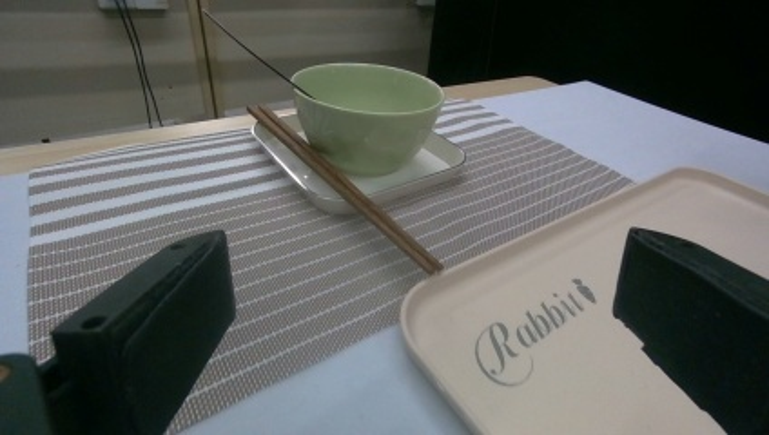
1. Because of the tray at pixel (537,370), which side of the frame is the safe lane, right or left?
left
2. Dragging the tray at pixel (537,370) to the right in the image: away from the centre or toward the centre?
away from the centre
